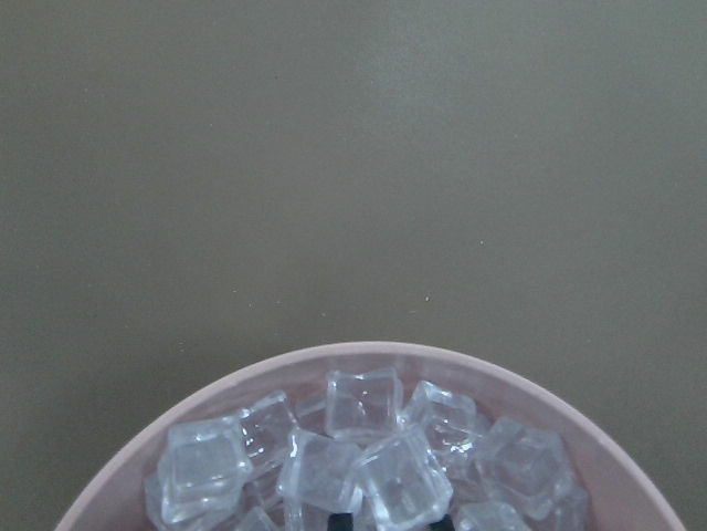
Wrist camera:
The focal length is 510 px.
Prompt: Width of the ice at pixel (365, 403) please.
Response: 25 millimetres

